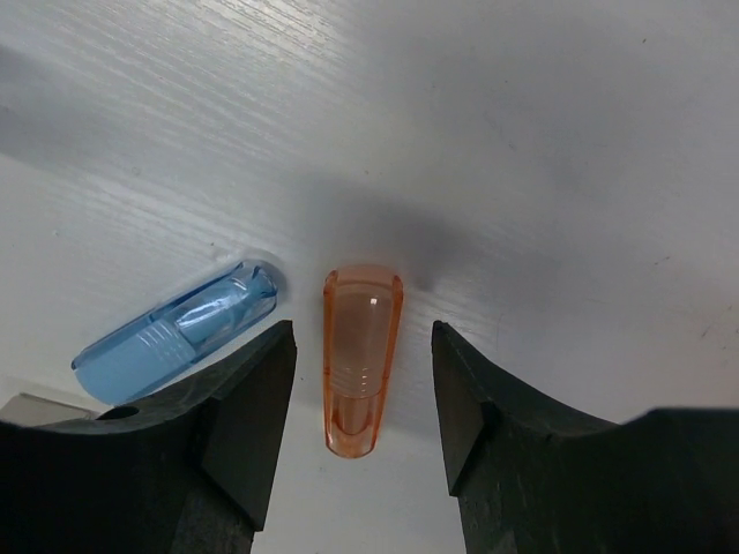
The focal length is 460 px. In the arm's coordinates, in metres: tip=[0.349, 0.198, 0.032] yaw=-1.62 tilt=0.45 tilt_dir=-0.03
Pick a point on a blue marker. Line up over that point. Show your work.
Blue marker: pixel (179, 332)
Where the gripper would land: (362, 323)
Offset right in the image ≈ -0.064 m
Offset up in the image ≈ -0.004 m
Image right, in the arm's axes = (cos(yaw), sin(yaw)) = (cos(-1.62), sin(-1.62)) = (-0.049, -0.999)
Image up, in the arm's axes = (-sin(yaw), cos(yaw)) = (0.999, -0.049)
Move = offset right × image right + offset up × image up = -0.064 × (-0.049, -0.999) + (-0.004) × (0.999, -0.049) = (-0.001, 0.064) m
Goal = tip + move = (0.349, 0.198) + (-0.001, 0.064) = (0.348, 0.262) m
Distance to move = √((-0.001)² + 0.064²) = 0.064 m
Lined up already (within 0.02 m)? 0.064 ≥ 0.02, so no
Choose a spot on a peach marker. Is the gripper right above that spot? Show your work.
Peach marker: pixel (361, 364)
Where the gripper would land: (362, 323)
Offset right in the image ≈ -0.001 m
Offset up in the image ≈ -0.017 m
Image right, in the arm's axes = (cos(yaw), sin(yaw)) = (cos(-1.62), sin(-1.62)) = (-0.049, -0.999)
Image up, in the arm's axes = (-sin(yaw), cos(yaw)) = (0.999, -0.049)
Move = offset right × image right + offset up × image up = -0.001 × (-0.049, -0.999) + (-0.017) × (0.999, -0.049) = (-0.017, 0.002) m
Goal = tip + move = (0.349, 0.198) + (-0.017, 0.002) = (0.332, 0.200) m
Distance to move = √((-0.017)² + 0.002²) = 0.017 m
Lined up (within 0.02 m)? 0.017 < 0.02, so yes
